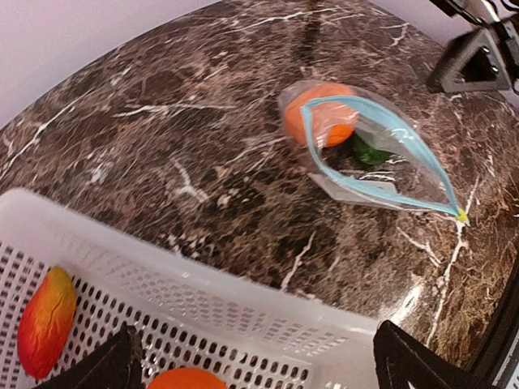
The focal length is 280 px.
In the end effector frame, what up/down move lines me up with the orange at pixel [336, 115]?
2.1 in up
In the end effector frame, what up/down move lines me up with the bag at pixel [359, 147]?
0.6 in up
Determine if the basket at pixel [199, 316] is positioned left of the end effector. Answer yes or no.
yes
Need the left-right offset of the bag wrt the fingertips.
4.6 in to the right
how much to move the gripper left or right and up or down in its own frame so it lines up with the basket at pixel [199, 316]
1.8 in to the left, then 3.5 in down
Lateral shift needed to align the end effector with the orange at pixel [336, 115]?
3.2 in to the right
